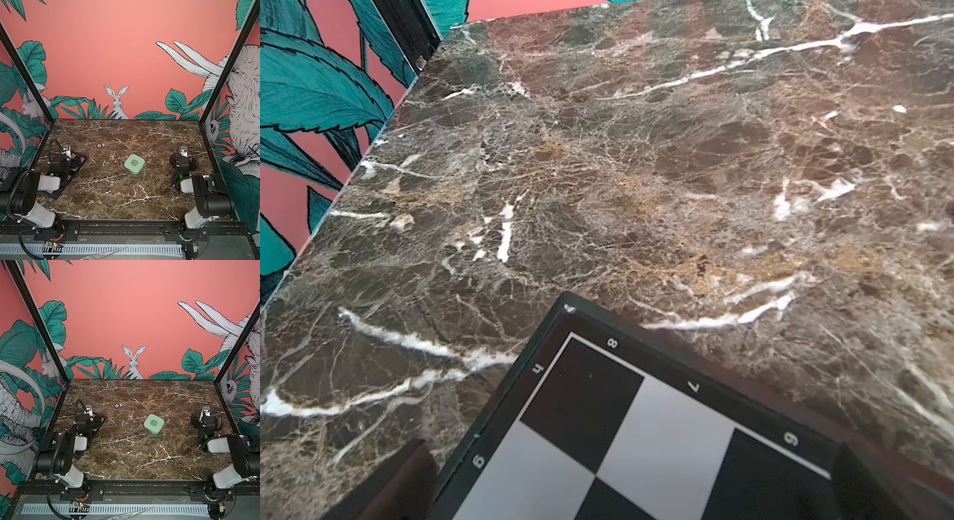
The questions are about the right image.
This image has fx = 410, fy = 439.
How big is the gap between the gripper tips and the checkered board @ 626,474, in m? Return JSON. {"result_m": 0.034}
